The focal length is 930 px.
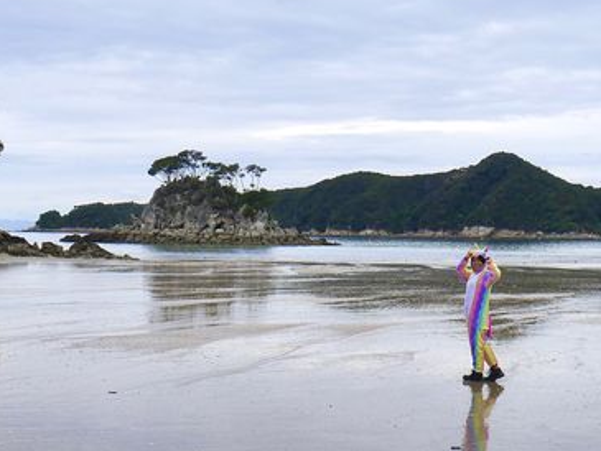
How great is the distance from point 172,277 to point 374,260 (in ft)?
105

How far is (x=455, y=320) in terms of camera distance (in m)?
18.7

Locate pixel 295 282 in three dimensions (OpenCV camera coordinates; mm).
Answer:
(-179, 2047, 33153)

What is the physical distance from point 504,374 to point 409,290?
57.9ft

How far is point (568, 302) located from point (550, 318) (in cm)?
524

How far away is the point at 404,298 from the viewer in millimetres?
25179

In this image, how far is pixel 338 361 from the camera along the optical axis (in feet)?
40.7

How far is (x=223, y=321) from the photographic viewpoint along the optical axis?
17.7 m

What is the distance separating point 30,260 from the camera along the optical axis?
177 ft

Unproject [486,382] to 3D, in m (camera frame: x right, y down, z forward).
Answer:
(2.18, 1.85, 10.88)

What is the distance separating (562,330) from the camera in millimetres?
16940

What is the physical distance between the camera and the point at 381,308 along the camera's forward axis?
70.2 feet

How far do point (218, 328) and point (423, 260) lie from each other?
51.1m

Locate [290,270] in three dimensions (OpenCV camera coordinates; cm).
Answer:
(-48, 219, 4441)

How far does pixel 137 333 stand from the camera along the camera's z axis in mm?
15336

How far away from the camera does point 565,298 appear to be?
2547 centimetres

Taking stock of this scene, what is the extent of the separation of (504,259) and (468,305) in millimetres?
64118
